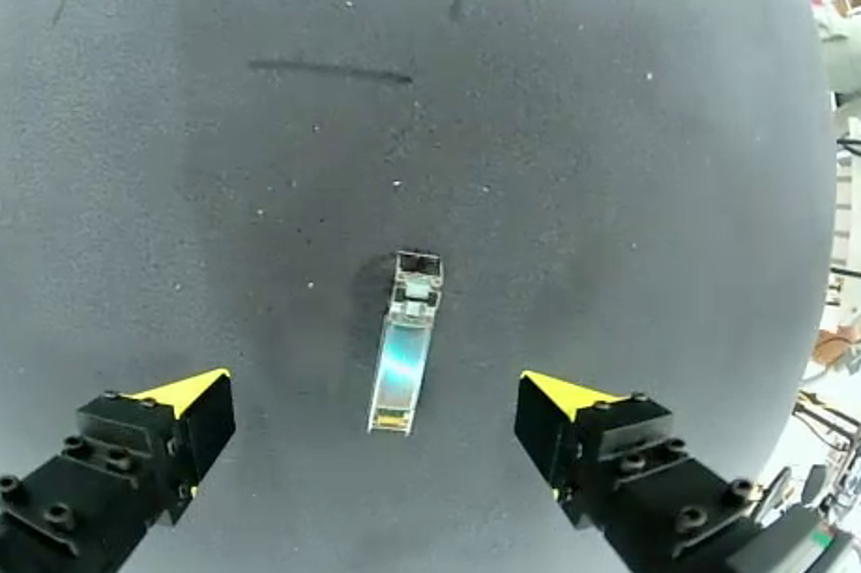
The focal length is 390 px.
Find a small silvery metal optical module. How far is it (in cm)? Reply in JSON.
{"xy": [405, 339], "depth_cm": 11.5}
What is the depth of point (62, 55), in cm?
10.8
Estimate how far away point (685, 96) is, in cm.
12.0
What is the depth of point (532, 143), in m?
0.12
